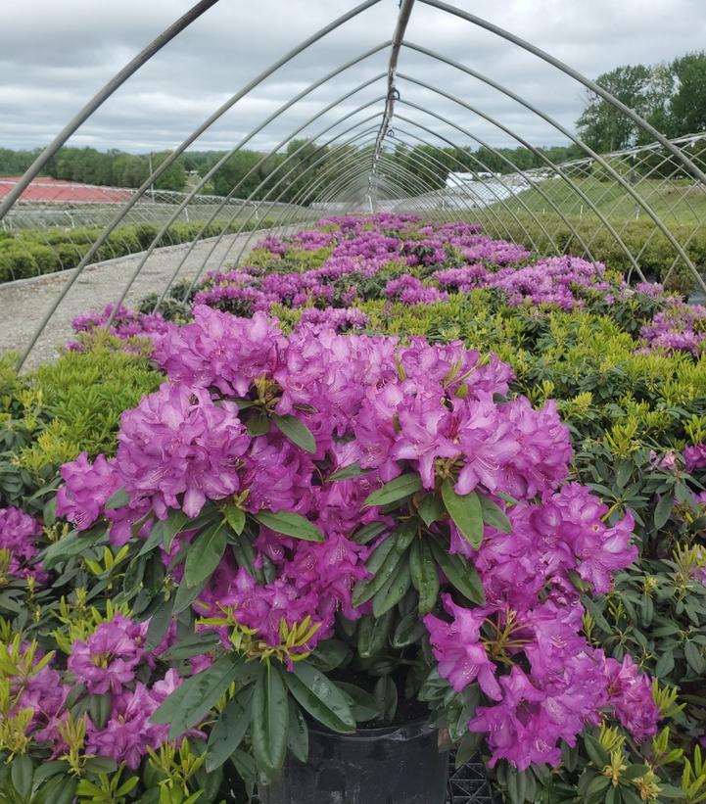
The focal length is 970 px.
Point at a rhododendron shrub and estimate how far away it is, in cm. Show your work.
Pixel: (332, 554)
Edge pixels: (48, 549), (631, 559)
Span in pixels = sqrt((631 - 48)^2 + (559 - 549)^2) = 583 px
Physical span: about 73.8 cm
Distance from the camera = focal length * physical span / span in pixels = 970 * 73.8 / 583 = 122.8 cm
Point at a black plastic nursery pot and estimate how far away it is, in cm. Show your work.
Pixel: (366, 768)
Edge pixels: (260, 787), (447, 758)
Span in pixels = sqrt((447 - 260)^2 + (787 - 758)^2) = 189 px
Physical span: about 27.0 cm
Distance from the camera = focal length * physical span / span in pixels = 970 * 27.0 / 189 = 138.6 cm
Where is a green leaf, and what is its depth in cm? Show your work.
Pixel: (269, 721)
Edge pixels: (269, 778), (270, 664)
Span in pixels = sqrt((270 - 269)^2 + (778 - 664)^2) = 114 px
Physical span: about 13.5 cm
Distance from the camera = focal length * physical span / span in pixels = 970 * 13.5 / 114 = 114.9 cm
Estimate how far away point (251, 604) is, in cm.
119.5
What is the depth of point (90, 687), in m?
1.333
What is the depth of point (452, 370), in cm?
128.5
